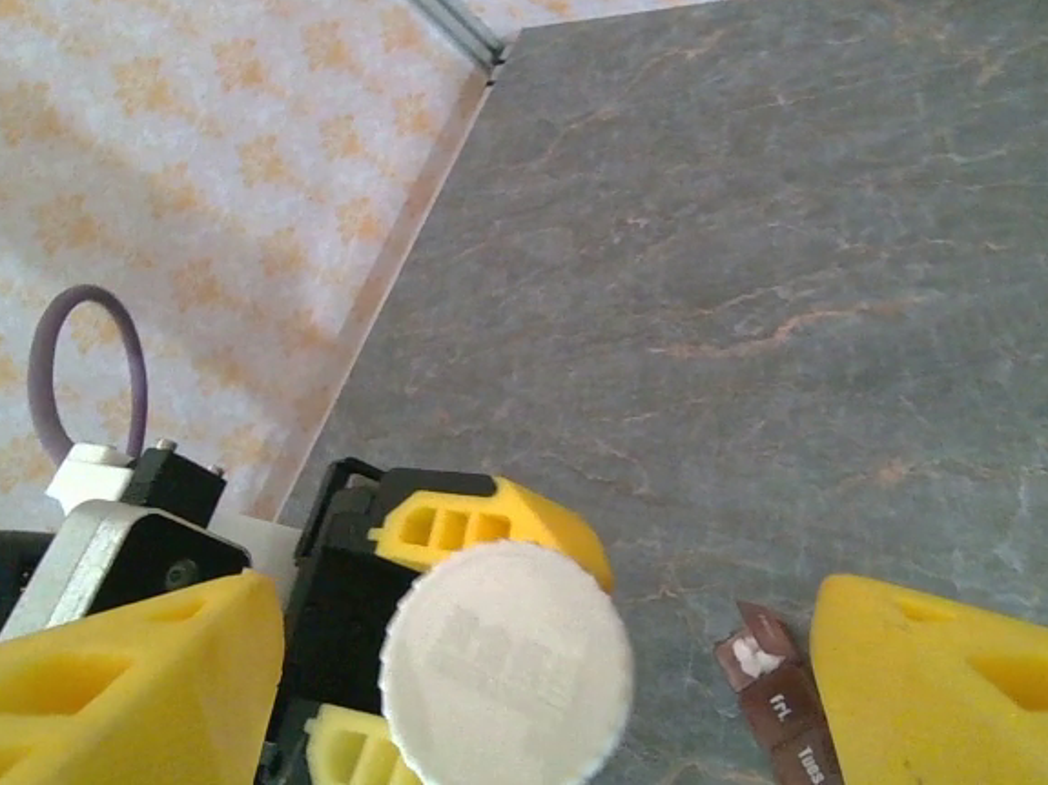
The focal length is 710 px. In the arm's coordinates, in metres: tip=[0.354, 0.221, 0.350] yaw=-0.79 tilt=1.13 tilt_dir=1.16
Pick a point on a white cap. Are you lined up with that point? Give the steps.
White cap: at (505, 665)
Where the gripper would land, going straight down: (1004, 718)
Offset right in the image ≈ -0.021 m
Offset up in the image ≈ -0.003 m
Image right, in the arm's axes = (cos(yaw), sin(yaw)) = (cos(-0.79), sin(-0.79)) = (0.704, -0.710)
Image up, in the arm's axes = (-sin(yaw), cos(yaw)) = (0.710, 0.704)
Move = offset right * image right + offset up * image up = -0.021 * (0.704, -0.710) + (-0.003) * (0.710, 0.704) = (-0.017, 0.013) m
New position = tip + move = (0.354, 0.221) + (-0.017, 0.013) = (0.337, 0.234) m
Distance to move = sqrt((-0.017)^2 + 0.013^2) = 0.021 m
Lined up (within 0.02 m)? 0.021 >= 0.02, so no
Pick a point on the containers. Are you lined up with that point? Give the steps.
Containers: at (770, 678)
Where the gripper would land, going straight down: (1004, 718)
Offset right in the image ≈ -0.098 m
Offset up in the image ≈ 0.022 m
Image right, in the arm's axes = (cos(yaw), sin(yaw)) = (cos(-0.79), sin(-0.79)) = (0.704, -0.710)
Image up, in the arm's axes = (-sin(yaw), cos(yaw)) = (0.710, 0.704)
Move = offset right * image right + offset up * image up = -0.098 * (0.704, -0.710) + 0.022 * (0.710, 0.704) = (-0.053, 0.085) m
New position = tip + move = (0.354, 0.221) + (-0.053, 0.085) = (0.301, 0.306) m
Distance to move = sqrt((-0.053)^2 + 0.085^2) = 0.100 m
Lined up (within 0.02 m)? 0.100 >= 0.02, so no
